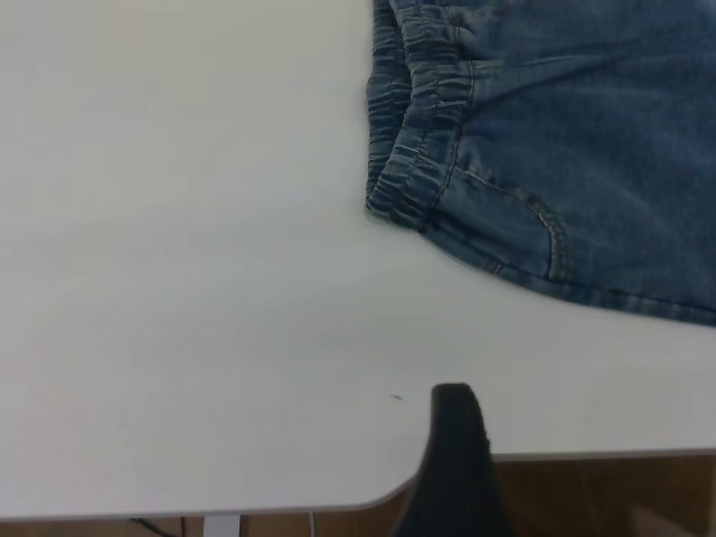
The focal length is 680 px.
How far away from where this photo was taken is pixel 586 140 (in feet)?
1.571

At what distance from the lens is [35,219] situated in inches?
19.30

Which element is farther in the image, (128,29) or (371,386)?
(128,29)

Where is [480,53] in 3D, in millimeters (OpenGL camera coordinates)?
(84, 163, -502)

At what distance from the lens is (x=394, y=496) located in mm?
387

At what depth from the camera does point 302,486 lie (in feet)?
1.276

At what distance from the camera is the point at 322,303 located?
450 millimetres

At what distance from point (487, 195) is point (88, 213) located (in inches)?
11.04

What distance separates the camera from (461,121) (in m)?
0.475

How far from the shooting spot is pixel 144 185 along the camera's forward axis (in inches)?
19.84

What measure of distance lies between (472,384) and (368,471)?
82 millimetres

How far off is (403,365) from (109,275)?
0.682 ft

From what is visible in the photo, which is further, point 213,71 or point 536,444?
point 213,71

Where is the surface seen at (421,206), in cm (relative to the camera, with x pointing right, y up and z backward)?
(3.7, 4.7, -45.7)

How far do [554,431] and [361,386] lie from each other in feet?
0.380

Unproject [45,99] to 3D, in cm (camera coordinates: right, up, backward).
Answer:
(-25.2, 14.0, -54.4)

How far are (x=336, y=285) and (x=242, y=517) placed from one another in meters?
0.154

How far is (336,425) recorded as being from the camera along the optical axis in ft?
1.334

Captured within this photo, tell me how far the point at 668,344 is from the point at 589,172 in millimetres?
125

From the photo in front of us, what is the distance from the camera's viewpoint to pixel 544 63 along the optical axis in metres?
0.500
